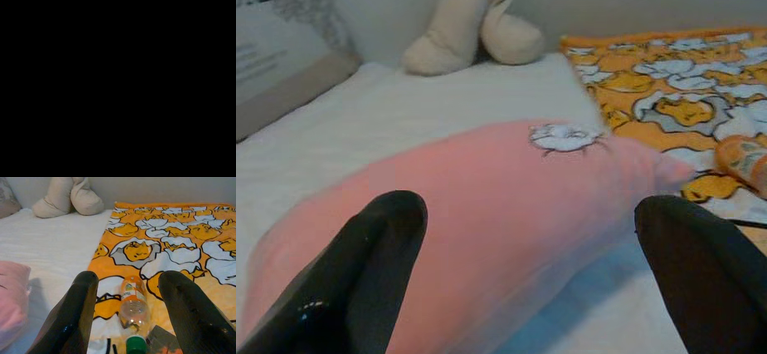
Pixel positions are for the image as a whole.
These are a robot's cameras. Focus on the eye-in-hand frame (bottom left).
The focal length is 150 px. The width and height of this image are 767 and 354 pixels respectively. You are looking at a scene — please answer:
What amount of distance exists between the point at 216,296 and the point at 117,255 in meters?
0.31

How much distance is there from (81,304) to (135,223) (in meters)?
0.76

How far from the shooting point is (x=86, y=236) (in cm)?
71.7

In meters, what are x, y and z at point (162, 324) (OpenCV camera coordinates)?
(0.084, 0.116, 0.282)

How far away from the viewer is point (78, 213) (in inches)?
40.17

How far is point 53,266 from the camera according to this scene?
52.0cm

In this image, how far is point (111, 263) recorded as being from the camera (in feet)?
1.62

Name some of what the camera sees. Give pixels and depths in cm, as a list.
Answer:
- green cap (136, 345): 21.6 cm

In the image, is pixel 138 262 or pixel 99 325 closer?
pixel 99 325

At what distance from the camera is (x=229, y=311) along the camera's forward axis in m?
0.32

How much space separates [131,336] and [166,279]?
17.0cm

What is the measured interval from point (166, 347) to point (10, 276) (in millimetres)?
316

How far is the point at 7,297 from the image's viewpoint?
0.23m

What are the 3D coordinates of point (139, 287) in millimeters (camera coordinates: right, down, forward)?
(46, 51, 330)

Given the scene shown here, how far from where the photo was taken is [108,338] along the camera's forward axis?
0.25 metres

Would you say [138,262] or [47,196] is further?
[47,196]

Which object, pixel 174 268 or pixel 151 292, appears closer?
pixel 151 292

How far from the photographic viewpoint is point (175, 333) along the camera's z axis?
0.274ft
